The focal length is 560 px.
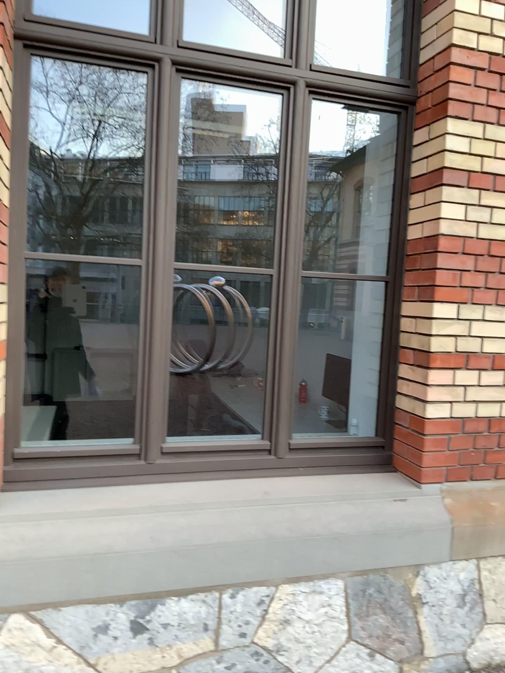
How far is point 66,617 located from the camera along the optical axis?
76.3 inches

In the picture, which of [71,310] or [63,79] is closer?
[63,79]

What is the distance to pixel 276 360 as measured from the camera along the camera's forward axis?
2.42 metres

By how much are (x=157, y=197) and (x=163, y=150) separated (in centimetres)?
19

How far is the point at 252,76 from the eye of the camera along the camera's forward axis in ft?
7.60

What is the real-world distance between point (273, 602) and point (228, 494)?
45cm

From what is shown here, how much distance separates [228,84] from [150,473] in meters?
1.65

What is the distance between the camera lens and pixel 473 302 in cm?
239

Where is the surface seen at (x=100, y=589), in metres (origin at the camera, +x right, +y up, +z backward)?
(-0.53, -0.91, -1.96)

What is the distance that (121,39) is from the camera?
2145mm

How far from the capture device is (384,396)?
2.62m

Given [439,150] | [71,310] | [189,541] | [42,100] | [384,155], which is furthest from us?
[71,310]

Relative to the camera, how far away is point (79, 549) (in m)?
1.93

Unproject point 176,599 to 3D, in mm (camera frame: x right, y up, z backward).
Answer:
(-276, -991, -2049)

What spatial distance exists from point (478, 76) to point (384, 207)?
69 centimetres

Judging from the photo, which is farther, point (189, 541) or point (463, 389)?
point (463, 389)

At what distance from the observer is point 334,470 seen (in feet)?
8.19

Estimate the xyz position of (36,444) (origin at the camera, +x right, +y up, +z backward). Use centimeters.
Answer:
(-87, -46, -226)

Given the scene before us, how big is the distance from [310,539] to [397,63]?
222 centimetres

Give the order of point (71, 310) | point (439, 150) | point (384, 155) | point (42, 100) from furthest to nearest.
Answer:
point (71, 310) → point (42, 100) → point (384, 155) → point (439, 150)

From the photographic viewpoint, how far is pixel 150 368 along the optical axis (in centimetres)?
227

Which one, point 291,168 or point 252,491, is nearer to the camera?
point 252,491

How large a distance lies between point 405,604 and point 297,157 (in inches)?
77.0
